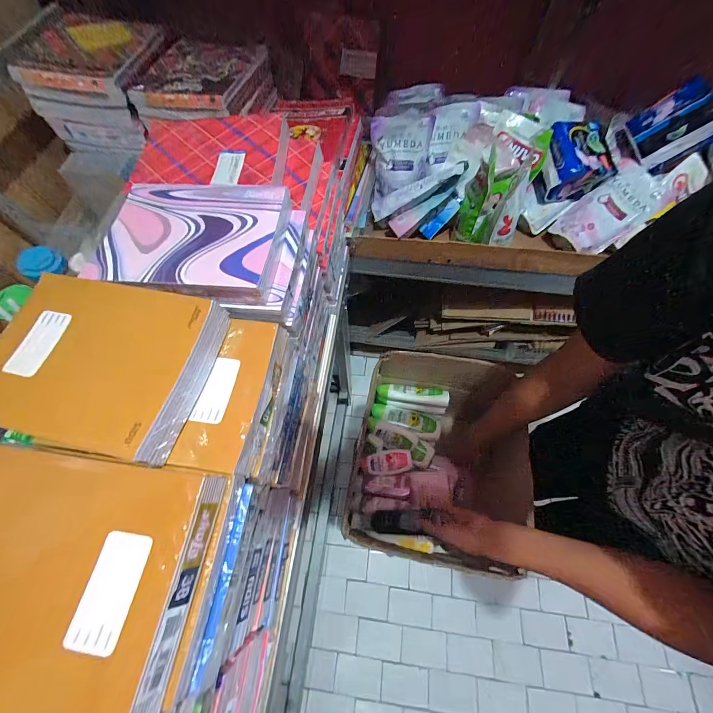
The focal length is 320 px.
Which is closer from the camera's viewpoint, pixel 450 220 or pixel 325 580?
pixel 450 220

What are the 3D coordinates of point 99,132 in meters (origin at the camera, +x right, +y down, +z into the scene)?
(-0.500, -0.436, 0.614)

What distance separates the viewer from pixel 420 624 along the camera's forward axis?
1.059m

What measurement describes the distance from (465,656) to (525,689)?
18.9cm

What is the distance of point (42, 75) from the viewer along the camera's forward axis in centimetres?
54.1

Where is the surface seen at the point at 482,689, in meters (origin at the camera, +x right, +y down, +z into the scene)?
(0.389, 1.028, 0.976)

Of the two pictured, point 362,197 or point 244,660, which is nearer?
point 244,660

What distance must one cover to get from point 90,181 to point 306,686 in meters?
1.490

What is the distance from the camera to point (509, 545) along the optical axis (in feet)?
1.455

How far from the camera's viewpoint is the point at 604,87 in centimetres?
68.1

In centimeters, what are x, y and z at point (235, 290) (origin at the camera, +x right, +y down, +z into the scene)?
(-13.1, -7.2, 34.1)

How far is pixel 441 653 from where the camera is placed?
1.020 metres

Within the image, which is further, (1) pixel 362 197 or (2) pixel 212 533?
(1) pixel 362 197

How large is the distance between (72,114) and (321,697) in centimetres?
160.9

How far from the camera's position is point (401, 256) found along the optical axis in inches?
29.32

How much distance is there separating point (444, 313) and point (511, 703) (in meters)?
1.208

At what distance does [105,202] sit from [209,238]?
49.3 centimetres

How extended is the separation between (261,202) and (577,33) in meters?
0.728

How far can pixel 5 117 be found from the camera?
2.034 feet

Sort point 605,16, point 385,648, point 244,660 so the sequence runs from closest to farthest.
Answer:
point 244,660 → point 605,16 → point 385,648

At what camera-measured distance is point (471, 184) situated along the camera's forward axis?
2.152ft

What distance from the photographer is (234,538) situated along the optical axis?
0.999ft

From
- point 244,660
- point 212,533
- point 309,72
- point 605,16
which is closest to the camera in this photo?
point 212,533
